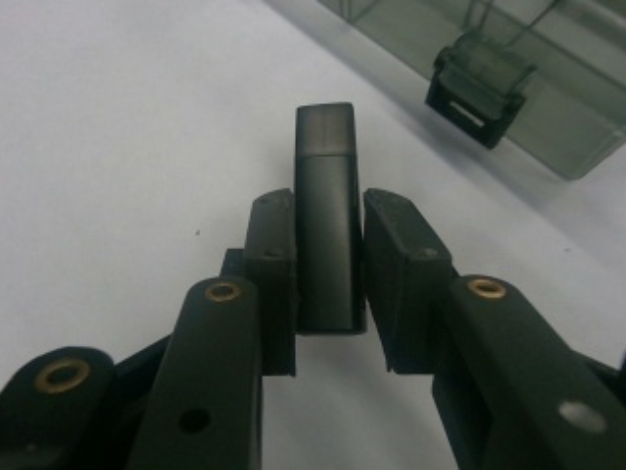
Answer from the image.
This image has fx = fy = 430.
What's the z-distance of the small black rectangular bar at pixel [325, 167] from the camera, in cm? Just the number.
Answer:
10.9
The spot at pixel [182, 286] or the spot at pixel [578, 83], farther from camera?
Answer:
spot at pixel [182, 286]
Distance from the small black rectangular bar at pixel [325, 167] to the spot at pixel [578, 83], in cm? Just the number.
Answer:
6.2
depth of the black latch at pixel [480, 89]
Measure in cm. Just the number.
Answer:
11.7
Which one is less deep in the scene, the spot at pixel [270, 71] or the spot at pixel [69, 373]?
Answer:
spot at pixel [69, 373]
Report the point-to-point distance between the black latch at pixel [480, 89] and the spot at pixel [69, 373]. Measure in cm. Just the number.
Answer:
11.5
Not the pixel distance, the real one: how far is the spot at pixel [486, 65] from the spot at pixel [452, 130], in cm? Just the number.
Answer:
3.0
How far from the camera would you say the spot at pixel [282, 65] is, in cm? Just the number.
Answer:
15.5
